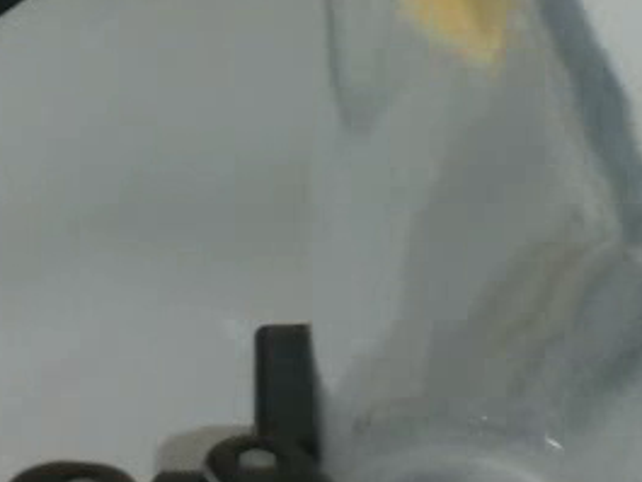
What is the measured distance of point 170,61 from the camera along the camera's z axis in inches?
57.50

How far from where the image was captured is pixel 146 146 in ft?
4.462

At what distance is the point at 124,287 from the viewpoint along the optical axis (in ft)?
3.976

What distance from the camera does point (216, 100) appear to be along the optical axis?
1370 millimetres

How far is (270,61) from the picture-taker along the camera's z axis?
1379 mm

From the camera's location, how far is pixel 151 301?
3.887 feet

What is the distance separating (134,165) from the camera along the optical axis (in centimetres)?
134.5

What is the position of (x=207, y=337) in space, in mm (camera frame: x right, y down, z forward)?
(-87, 74, 1123)

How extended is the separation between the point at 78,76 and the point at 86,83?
22mm

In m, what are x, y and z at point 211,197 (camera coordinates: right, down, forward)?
(-0.093, -0.037, 1.253)

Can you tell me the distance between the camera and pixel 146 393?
1105mm

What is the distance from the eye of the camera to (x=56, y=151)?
1.423 metres

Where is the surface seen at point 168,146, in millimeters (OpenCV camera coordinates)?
(-141, -87, 1344)
